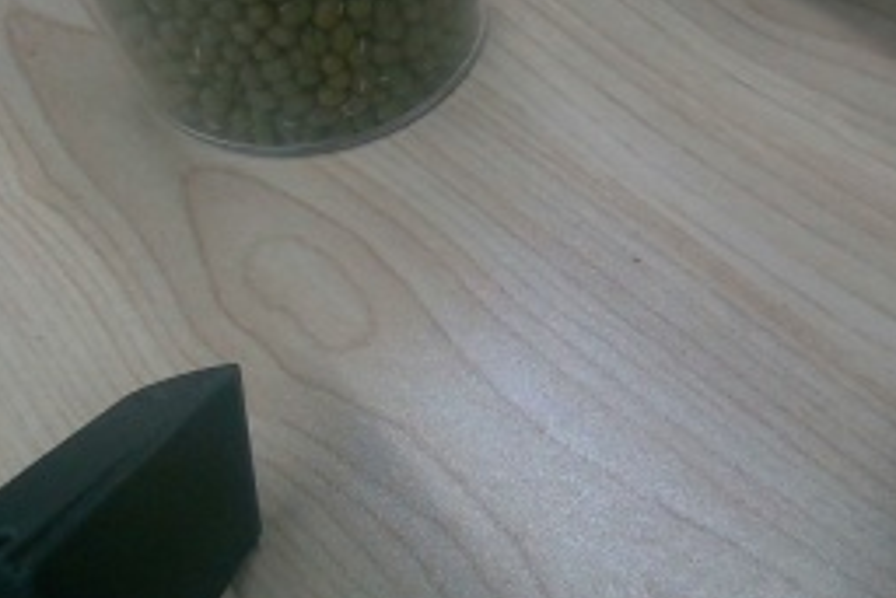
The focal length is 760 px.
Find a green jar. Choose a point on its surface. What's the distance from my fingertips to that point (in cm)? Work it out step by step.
Where the fingertips would meet: pixel (608, 387), depth ~ 11.2 cm
Green jar: pixel (299, 26), depth ~ 10.1 cm
Ahead = object depth - fingertip depth = 10.1 - 11.2 = -1.1 cm
Right of the fingertips ~ -4.2 cm
Down from the fingertips ~ -4.9 cm
Total distance = sqrt(ahead**2 + right**2 + down**2) = sqrt((-1.1)**2 + (-4.2)**2 + (-4.9)**2) = 6.5 cm
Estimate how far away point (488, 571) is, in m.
0.089
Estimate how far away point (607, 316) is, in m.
0.104
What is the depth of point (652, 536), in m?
0.090
